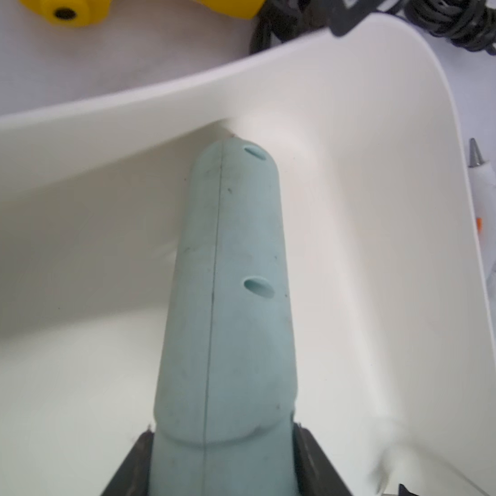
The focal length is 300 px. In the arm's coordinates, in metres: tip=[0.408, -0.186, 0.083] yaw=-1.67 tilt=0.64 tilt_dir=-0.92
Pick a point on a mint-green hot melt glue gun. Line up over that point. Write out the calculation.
Mint-green hot melt glue gun: at (225, 304)
Where the gripper would land: (215, 440)
Offset right in the image ~ -0.002 m
Offset up in the image ~ 0.042 m
Image right, in the arm's axes = (cos(yaw), sin(yaw)) = (cos(-1.67), sin(-1.67)) = (-0.099, -0.995)
Image up, in the arm's axes = (-sin(yaw), cos(yaw)) = (0.995, -0.099)
Move = offset right * image right + offset up * image up = -0.002 * (-0.099, -0.995) + 0.042 * (0.995, -0.099) = (0.042, -0.002) m
New position = tip + move = (0.408, -0.186) + (0.042, -0.002) = (0.450, -0.188) m
Distance to move = sqrt(0.042**2 + (-0.002)**2) = 0.042 m
Lined up before the move (within 0.02 m)? 0.042 >= 0.02, so no
